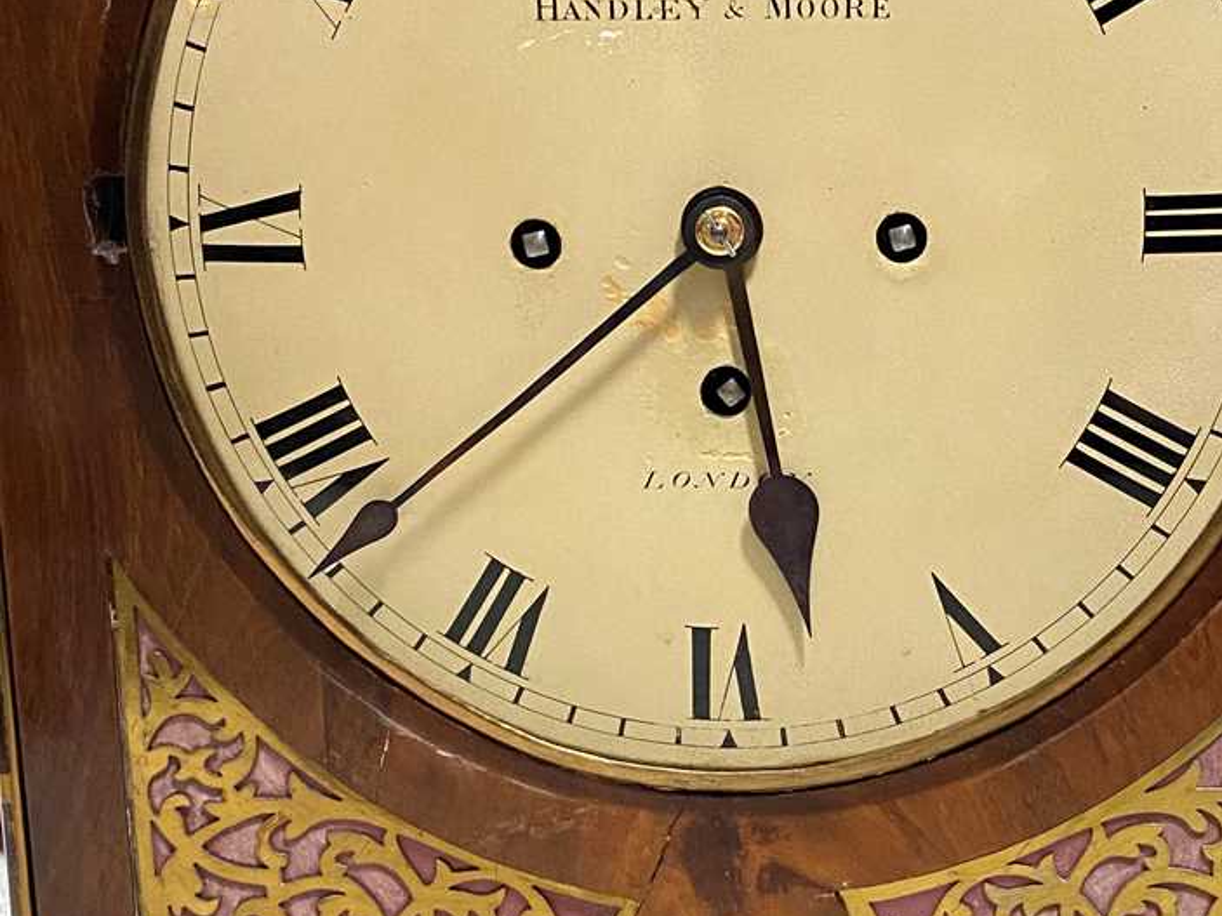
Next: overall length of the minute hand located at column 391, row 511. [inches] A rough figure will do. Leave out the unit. 3
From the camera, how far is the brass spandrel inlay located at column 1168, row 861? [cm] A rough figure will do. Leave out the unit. 53
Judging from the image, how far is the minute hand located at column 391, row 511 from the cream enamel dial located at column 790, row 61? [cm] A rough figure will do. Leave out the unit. 10
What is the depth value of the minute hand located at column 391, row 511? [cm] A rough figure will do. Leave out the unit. 52
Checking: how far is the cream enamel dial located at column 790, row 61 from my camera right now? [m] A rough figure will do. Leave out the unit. 0.51
